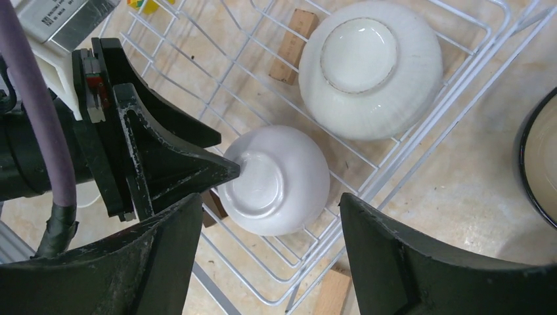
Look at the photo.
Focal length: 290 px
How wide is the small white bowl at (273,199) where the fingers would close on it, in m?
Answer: 0.101 metres.
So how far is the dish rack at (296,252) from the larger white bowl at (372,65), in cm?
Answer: 21.0 centimetres.
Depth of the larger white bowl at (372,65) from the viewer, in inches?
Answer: 7.6 inches.
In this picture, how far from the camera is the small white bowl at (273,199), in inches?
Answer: 9.4 inches.
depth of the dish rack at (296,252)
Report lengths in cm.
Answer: 31.3 centimetres.
